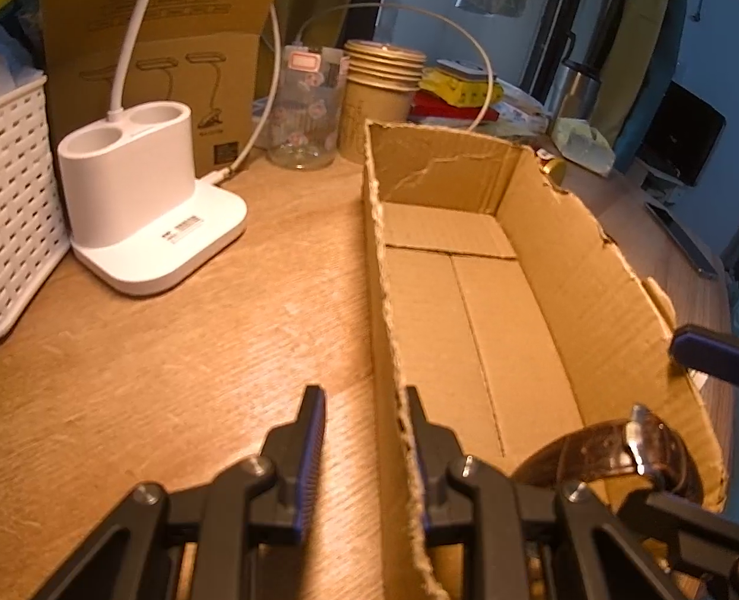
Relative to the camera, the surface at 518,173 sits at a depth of 24 centimetres.
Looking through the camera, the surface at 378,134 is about 23 centimetres away.
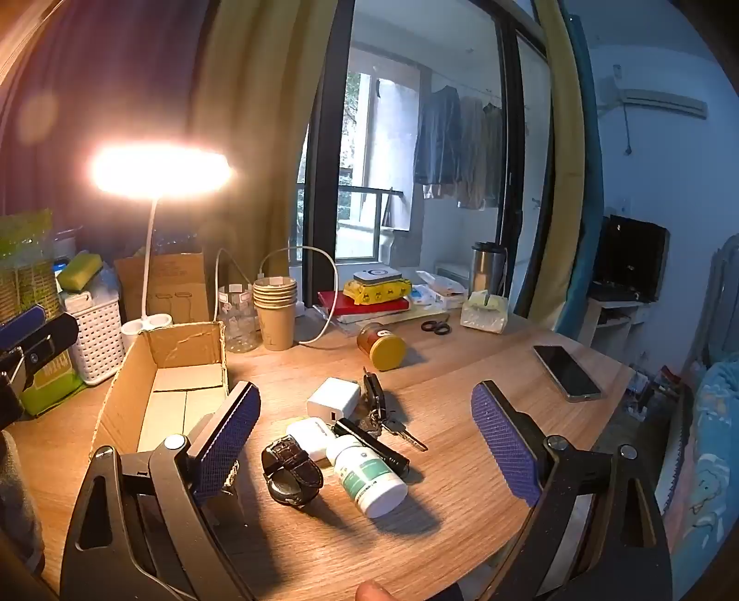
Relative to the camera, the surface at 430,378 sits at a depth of 40 centimetres.
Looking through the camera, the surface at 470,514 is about 19 centimetres away.
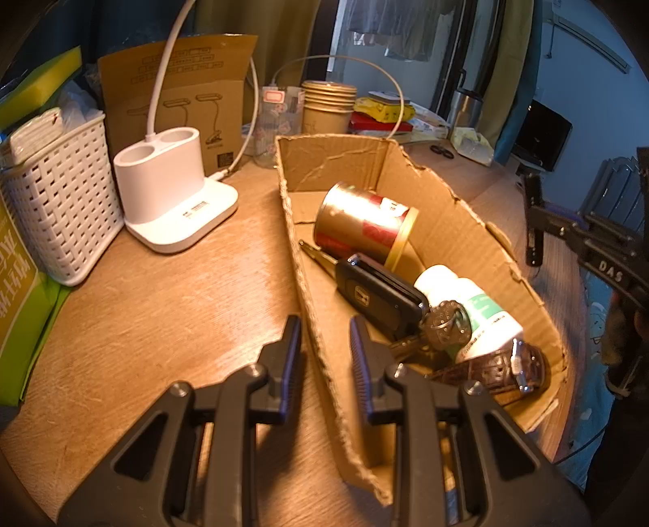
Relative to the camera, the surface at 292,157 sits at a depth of 23 centimetres.
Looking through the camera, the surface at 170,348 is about 13 centimetres away.
